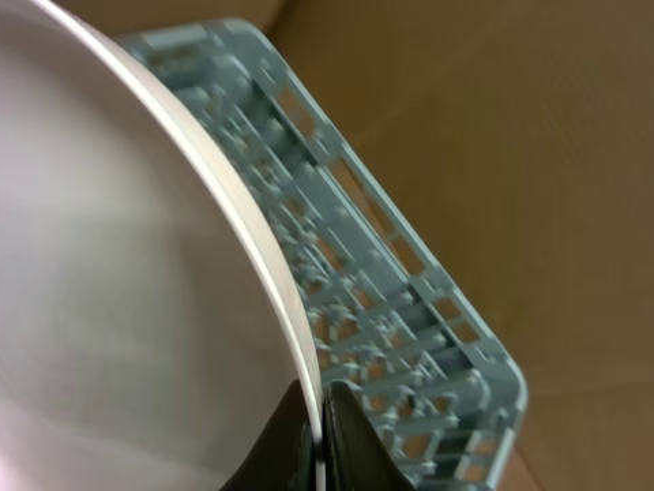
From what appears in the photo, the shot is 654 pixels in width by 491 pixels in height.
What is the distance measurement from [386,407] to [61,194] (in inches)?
16.52

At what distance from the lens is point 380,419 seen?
0.45 meters

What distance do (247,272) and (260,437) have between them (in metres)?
0.03

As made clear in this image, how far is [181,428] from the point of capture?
0.371 feet

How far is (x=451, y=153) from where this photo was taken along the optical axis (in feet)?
1.53

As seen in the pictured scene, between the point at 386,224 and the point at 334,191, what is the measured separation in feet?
0.21

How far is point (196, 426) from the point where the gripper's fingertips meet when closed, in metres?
0.04

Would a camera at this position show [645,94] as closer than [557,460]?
Yes

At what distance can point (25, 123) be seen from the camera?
9.3cm

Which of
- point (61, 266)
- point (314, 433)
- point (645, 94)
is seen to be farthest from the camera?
point (645, 94)

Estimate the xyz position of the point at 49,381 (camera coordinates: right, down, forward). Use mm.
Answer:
(-75, 37, 118)

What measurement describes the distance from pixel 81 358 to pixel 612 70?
43.4cm

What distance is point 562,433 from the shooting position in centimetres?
50.9

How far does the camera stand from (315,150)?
1.534ft

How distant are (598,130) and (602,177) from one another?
4.3 centimetres

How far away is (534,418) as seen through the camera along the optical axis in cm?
52.0

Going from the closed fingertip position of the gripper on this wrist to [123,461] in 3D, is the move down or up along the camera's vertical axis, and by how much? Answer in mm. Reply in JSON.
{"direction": "down", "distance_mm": 25}

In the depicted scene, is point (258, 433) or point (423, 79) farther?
point (423, 79)

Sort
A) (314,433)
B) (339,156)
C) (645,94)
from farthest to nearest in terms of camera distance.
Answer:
1. (339,156)
2. (645,94)
3. (314,433)

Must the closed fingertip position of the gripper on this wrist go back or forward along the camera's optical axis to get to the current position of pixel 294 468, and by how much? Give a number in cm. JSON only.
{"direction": "back", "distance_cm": 3.4}

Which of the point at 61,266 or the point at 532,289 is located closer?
the point at 61,266

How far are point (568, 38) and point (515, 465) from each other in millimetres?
475

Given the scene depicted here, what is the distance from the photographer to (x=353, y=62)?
1.613 feet

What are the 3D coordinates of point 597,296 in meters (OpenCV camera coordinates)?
(0.266, 0.050, 0.437)

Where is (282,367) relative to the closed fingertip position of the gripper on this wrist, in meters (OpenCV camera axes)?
(-0.008, -0.007, 0.003)

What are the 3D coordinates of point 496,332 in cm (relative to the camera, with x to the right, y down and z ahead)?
(19.3, 9.8, 50.7)

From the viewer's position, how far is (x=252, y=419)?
0.11 meters
